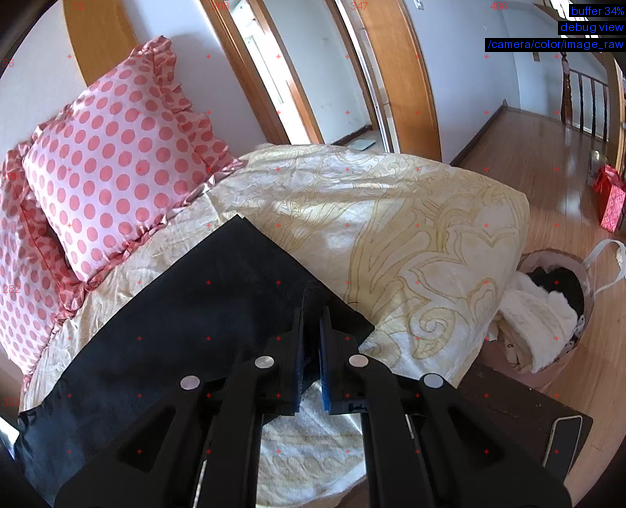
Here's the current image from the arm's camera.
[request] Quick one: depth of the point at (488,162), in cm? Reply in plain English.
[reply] Maybe 141.5 centimetres.
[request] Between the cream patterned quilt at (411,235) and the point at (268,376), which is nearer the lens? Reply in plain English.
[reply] Should be the point at (268,376).
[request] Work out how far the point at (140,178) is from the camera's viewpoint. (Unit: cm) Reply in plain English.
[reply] It's about 32.6 centimetres away.
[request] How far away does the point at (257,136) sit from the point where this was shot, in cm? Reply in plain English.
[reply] 60.6 centimetres, roughly.
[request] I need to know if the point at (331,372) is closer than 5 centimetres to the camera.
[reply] no
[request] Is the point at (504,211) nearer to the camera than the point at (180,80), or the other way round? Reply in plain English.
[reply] The point at (504,211).
